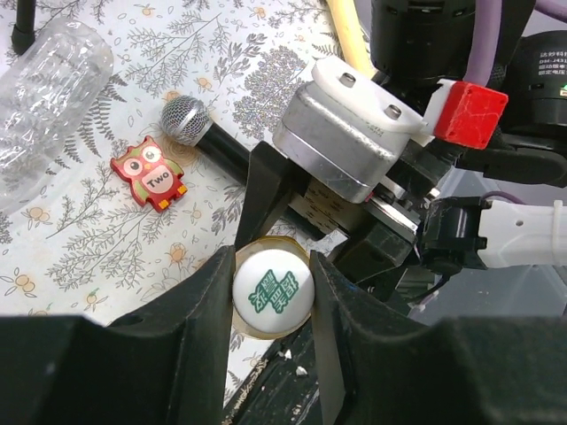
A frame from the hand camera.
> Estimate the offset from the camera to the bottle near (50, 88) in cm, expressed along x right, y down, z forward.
(-20.9, -11.8, 31.7)
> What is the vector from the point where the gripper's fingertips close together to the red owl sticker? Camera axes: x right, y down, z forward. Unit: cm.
(-12.4, -5.9, 20.2)
